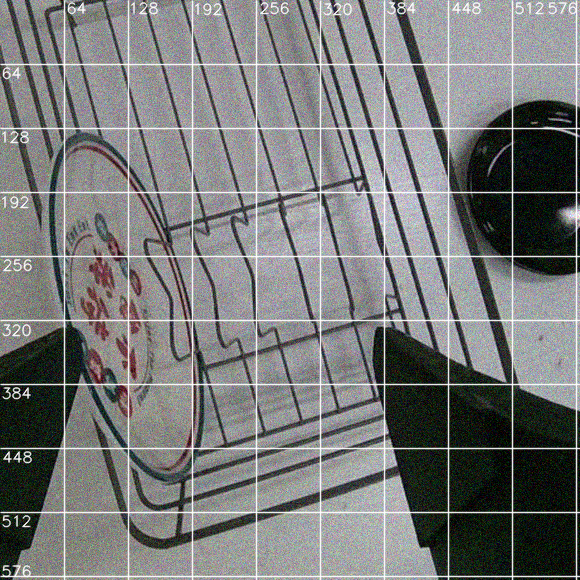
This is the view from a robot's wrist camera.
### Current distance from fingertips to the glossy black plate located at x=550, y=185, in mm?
399

